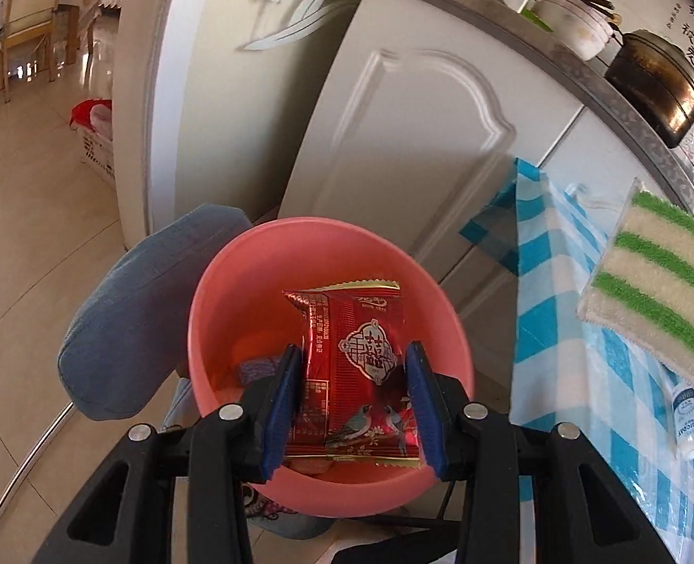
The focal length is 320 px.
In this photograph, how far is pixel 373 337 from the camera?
0.115 m

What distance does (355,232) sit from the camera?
0.900ft

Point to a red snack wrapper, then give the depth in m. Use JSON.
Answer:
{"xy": [358, 378], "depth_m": 0.106}

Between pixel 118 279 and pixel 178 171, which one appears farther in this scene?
pixel 178 171

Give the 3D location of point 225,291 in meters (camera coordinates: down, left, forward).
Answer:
(0.008, 0.093, 0.233)

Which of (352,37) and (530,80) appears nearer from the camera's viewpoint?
(530,80)

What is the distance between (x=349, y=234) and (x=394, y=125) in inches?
13.05

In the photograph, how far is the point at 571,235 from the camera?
0.296m

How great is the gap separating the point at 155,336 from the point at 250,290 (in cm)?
9.5

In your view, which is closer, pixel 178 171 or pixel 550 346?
pixel 550 346

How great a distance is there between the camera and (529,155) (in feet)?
1.395

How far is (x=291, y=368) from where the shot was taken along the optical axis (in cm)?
10.0

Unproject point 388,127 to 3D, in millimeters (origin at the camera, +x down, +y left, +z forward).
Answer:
(-271, -72, 507)

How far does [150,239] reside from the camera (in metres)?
0.217

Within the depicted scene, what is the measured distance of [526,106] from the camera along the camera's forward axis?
381 mm

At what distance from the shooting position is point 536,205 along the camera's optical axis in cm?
36.2

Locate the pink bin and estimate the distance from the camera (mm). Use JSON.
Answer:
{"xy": [235, 285], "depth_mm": 244}

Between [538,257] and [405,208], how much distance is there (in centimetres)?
34.4

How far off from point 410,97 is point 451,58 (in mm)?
99
